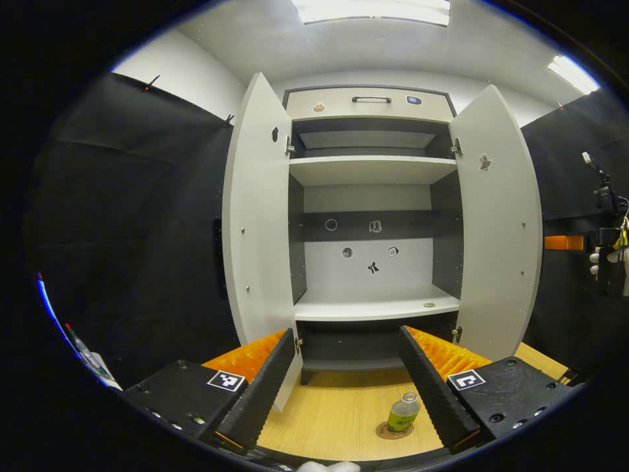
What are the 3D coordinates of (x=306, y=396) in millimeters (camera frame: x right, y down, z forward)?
(-61, 581, 491)

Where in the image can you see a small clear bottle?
(403,413)

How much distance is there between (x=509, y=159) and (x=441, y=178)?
1.228ft

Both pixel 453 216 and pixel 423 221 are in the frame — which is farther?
pixel 423 221

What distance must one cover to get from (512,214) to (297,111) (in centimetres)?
62.0

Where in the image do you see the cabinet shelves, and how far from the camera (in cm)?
(374, 172), 60.3 cm

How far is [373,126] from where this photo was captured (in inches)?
21.81

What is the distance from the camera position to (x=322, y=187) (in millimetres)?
773

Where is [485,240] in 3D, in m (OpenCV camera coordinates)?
(0.378, 0.009, 0.360)

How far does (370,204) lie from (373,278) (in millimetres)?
320

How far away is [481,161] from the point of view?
0.339m

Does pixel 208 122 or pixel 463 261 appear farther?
pixel 208 122

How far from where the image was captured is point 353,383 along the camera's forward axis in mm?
557

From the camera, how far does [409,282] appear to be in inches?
29.41

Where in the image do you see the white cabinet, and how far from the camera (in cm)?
(374, 305), 56.7 cm

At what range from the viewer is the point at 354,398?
470 millimetres

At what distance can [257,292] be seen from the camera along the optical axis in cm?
33.8

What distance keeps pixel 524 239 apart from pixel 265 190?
0.492 metres

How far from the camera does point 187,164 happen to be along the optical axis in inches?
33.06

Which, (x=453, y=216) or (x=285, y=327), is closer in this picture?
(x=285, y=327)
